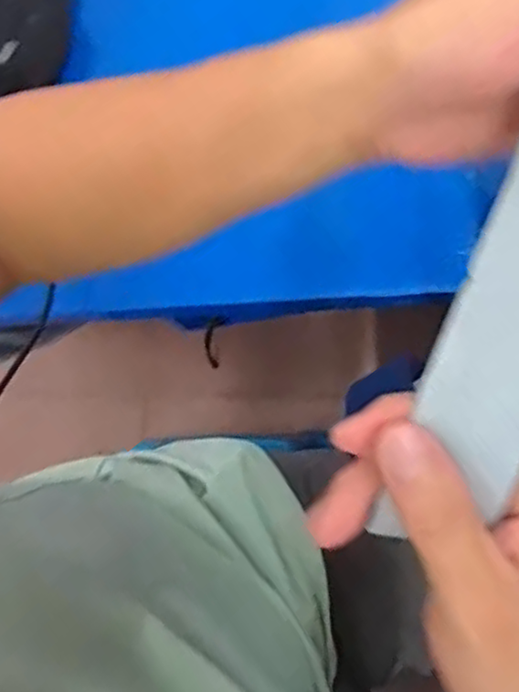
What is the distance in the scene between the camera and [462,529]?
0.204 meters

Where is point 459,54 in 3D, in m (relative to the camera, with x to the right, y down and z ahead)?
(0.063, -0.091, 0.192)

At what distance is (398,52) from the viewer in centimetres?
20.0

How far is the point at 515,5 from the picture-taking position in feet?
0.586

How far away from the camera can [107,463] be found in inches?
20.36

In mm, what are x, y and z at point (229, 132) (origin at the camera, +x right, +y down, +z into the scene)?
(-10, -83, 254)

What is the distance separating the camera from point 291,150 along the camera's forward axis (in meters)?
0.249

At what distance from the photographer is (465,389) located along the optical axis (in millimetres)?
209

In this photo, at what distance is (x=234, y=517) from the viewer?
1.631 ft

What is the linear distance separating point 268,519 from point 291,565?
0.034m

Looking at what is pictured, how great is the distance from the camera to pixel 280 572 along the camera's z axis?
487 millimetres

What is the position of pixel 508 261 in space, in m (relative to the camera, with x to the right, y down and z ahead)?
(0.079, -0.027, 0.199)

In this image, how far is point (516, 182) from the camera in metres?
0.198

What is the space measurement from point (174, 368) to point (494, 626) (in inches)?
35.67
